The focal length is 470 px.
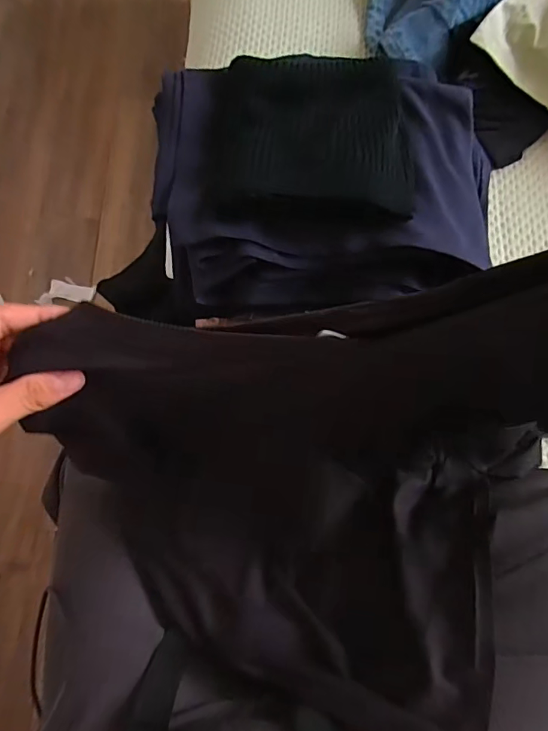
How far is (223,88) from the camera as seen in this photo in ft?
1.41

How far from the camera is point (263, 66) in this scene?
426 millimetres

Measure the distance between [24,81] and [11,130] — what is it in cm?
18.5

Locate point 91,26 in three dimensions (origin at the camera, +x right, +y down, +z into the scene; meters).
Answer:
(-0.543, -1.007, 1.390)

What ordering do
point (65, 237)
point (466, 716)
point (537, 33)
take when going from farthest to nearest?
point (65, 237), point (537, 33), point (466, 716)

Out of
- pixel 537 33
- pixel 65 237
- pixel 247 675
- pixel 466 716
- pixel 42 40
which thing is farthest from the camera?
pixel 42 40

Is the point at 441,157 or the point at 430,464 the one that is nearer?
the point at 441,157

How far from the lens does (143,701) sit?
1.252 ft

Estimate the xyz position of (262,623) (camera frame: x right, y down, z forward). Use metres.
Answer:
(-0.010, 0.238, 0.431)

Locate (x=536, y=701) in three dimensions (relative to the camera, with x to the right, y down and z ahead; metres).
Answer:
(0.206, 0.264, 0.367)

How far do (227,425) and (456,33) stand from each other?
2.017 ft

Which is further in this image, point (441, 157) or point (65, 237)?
point (65, 237)

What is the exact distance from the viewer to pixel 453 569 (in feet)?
1.34

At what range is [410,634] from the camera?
39.8 centimetres

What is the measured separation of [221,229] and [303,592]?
341 millimetres

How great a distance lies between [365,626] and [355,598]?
23 mm

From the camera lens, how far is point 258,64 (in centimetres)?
42.6

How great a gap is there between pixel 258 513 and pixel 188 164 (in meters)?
0.34

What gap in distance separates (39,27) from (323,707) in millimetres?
1840

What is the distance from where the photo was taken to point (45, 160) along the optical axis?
123.8cm

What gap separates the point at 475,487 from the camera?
471mm

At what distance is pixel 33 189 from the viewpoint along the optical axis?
120.7 centimetres

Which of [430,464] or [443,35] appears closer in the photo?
[430,464]
